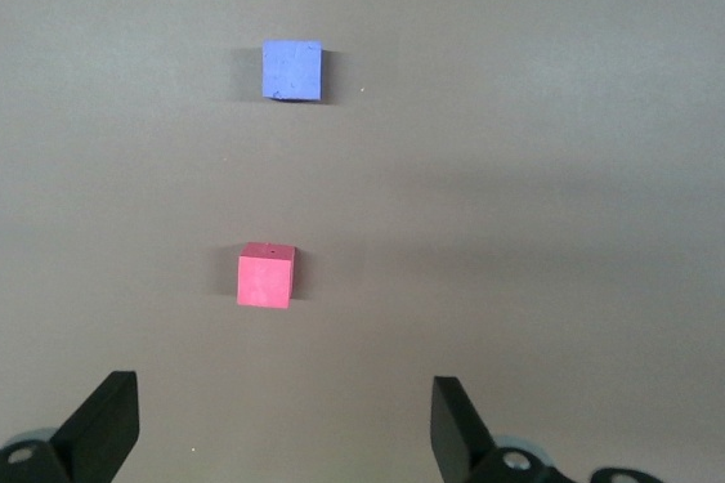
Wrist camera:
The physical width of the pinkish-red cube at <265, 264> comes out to 61 millimeters.
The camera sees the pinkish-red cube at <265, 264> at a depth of 572 millimeters.
